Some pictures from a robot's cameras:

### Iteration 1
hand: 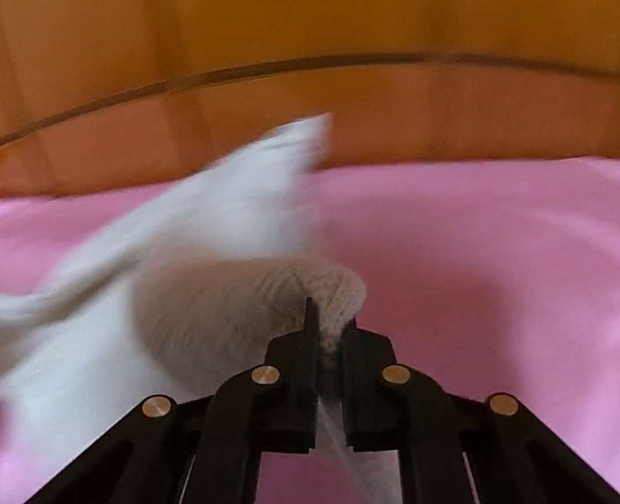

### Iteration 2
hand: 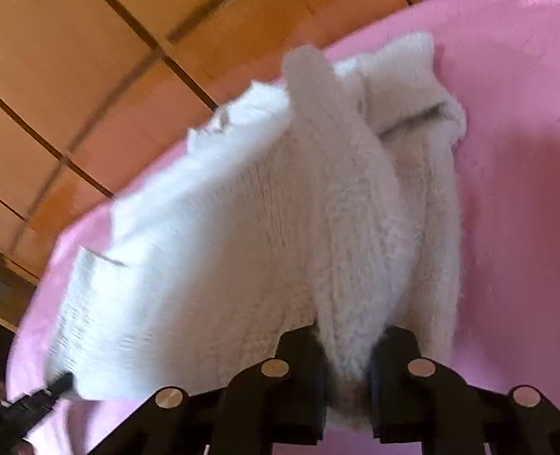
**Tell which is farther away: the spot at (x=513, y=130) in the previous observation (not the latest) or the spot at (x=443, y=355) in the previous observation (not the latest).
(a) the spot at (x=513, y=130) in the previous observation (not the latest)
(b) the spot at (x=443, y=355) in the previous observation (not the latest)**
(a) the spot at (x=513, y=130) in the previous observation (not the latest)

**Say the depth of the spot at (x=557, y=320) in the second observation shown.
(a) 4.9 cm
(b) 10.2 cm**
(b) 10.2 cm

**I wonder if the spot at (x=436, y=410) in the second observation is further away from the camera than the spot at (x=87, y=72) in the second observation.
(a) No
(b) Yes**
(a) No

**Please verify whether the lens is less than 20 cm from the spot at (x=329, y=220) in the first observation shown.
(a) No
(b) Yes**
(a) No

